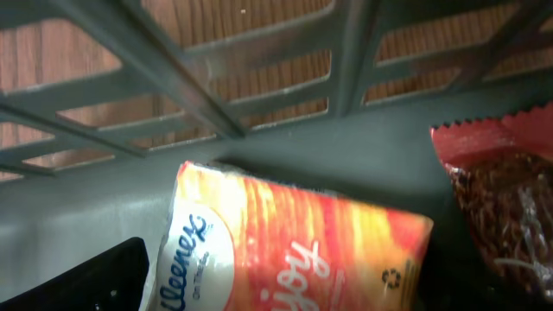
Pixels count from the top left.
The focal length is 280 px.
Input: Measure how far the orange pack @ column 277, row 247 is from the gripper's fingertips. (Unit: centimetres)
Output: 2.3
